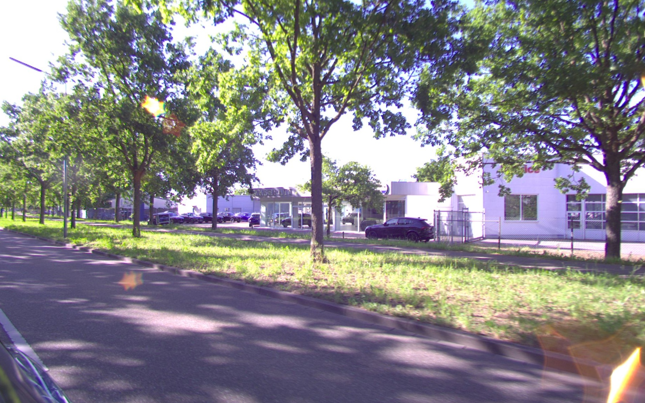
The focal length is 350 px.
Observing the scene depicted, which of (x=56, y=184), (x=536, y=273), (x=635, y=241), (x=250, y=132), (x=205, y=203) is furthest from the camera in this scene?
(x=205, y=203)

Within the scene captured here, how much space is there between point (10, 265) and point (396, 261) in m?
11.0

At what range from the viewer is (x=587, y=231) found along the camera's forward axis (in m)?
27.1

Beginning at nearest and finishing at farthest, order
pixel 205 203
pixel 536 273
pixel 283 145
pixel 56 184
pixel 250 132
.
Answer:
pixel 536 273, pixel 250 132, pixel 283 145, pixel 56 184, pixel 205 203

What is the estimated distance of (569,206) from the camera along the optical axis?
1093 inches

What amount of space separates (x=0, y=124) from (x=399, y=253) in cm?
3821

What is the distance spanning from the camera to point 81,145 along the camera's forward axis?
1519 cm

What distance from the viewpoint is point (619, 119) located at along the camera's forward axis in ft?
37.7

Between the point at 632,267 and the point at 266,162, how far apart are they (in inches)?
412

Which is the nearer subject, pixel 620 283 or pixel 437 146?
pixel 620 283

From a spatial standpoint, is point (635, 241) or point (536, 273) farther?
point (635, 241)

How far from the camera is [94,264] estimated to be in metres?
10.3

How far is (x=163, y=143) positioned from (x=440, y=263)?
482 inches

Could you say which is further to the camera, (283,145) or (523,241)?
(523,241)

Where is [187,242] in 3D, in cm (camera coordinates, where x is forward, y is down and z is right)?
(1563, 180, -612)

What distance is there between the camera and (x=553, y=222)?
91.4 ft

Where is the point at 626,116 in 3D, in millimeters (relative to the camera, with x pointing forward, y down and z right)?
(11830, -2746, 10087)

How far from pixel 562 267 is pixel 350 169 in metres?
11.0

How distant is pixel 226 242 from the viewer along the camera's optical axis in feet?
52.1

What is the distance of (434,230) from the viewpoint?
18237 millimetres

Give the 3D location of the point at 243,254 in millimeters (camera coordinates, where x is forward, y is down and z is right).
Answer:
(11165, 1657, -2547)

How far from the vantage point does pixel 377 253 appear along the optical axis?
10.9 m

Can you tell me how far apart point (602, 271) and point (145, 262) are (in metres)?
11.7
